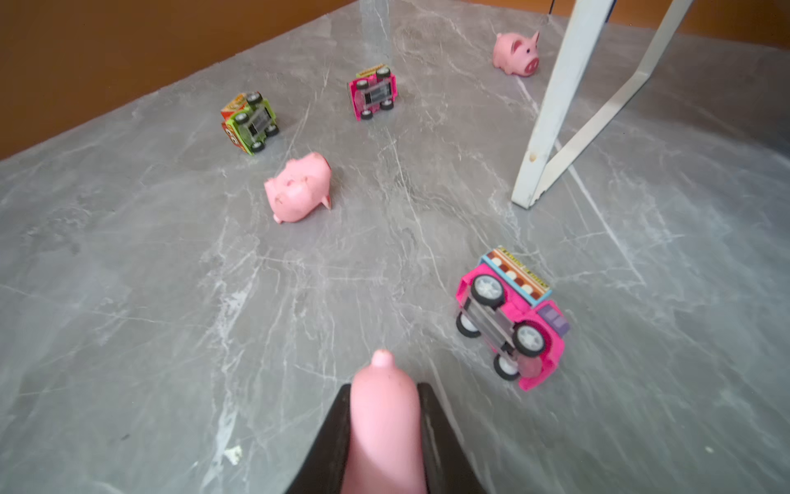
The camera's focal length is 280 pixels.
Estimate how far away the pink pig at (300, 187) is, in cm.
17.2
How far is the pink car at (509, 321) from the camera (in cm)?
11.5
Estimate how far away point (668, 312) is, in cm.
13.1
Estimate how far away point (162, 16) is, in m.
0.334
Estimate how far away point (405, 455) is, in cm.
7.1
